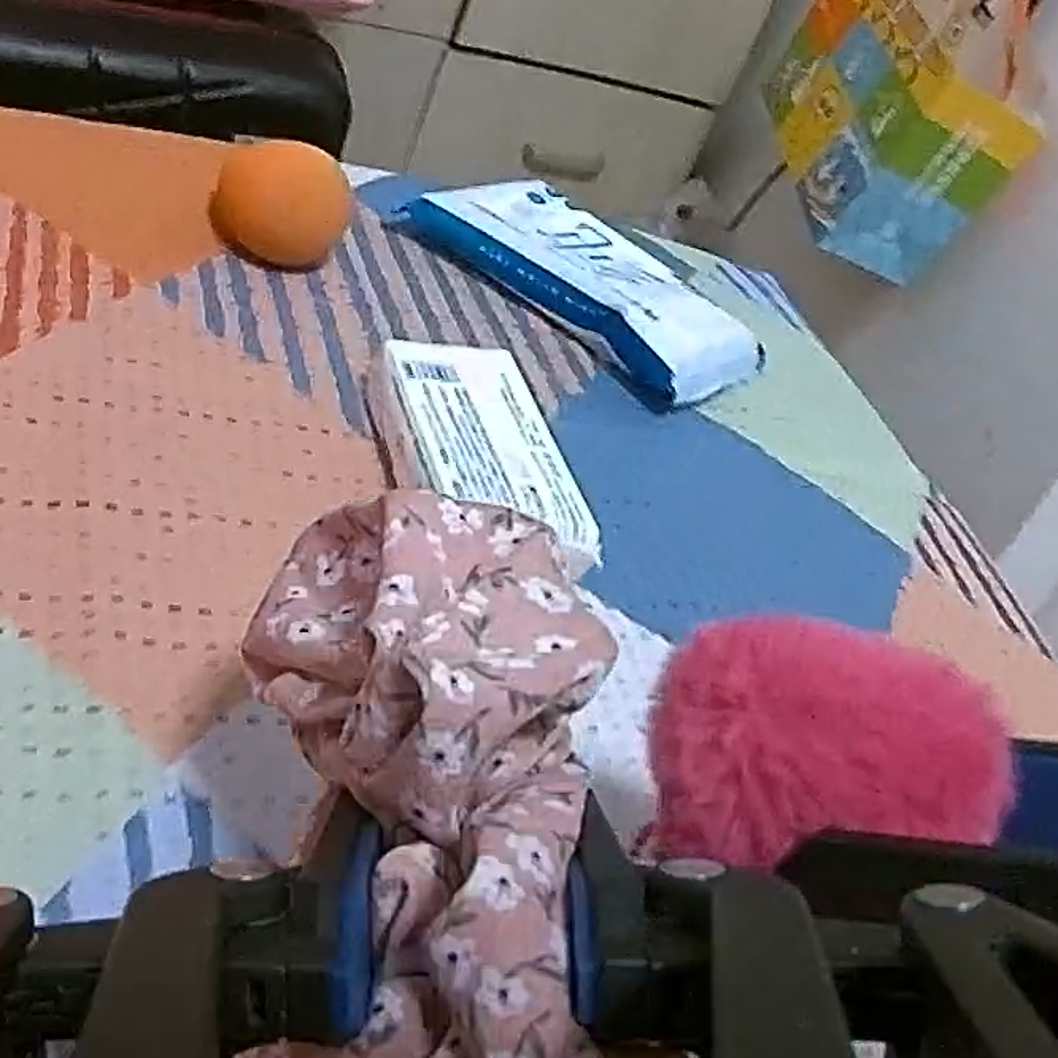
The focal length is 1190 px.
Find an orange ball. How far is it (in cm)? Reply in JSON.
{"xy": [280, 200], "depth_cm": 36.1}
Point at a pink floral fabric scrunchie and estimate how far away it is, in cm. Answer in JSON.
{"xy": [428, 658], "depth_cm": 13.8}
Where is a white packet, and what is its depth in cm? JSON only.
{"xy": [483, 428], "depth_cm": 30.7}
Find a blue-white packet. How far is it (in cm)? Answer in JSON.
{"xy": [586, 277], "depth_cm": 39.2}
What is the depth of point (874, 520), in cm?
38.9
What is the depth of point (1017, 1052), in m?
0.065
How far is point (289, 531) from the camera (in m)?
0.283
